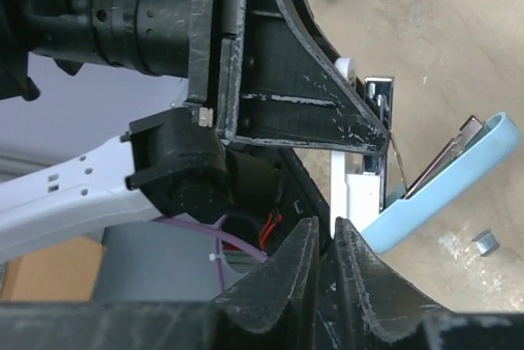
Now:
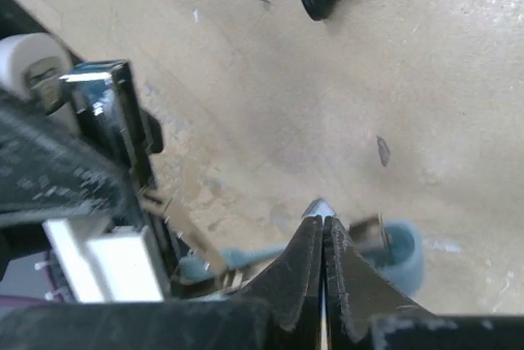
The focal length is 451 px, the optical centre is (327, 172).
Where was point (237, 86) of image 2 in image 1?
[443, 135]
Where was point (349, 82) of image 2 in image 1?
out of view
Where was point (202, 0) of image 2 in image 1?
[433, 70]
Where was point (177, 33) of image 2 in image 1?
[404, 88]
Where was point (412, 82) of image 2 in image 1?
out of view
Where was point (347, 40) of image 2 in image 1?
out of view
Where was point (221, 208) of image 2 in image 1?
hidden
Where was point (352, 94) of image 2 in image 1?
out of view
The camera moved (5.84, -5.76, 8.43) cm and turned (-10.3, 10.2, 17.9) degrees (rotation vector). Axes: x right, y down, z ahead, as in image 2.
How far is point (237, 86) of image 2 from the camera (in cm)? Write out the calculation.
Same point in image 1: (443, 135)
Lens distortion: small
Corrected for the turn = (443, 135) rotated by (10.3, -10.2, -17.9) degrees = (334, 32)
Disparity in x = 334 - 237 = 97 px
Pixels from centre = 334 - 327 = 7 px
Depth = (focal length · move right - pixels from centre · move ahead) / disparity = (451 · 5.84 - 7 · 8.43) / 97 = (2633.84 - 59.01) / 97 = 2574.83 / 97 = 26.5 cm
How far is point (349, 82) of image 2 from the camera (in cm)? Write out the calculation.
Same point in image 1: out of view, so can't triangulate
Depth ≈ 22.0 cm
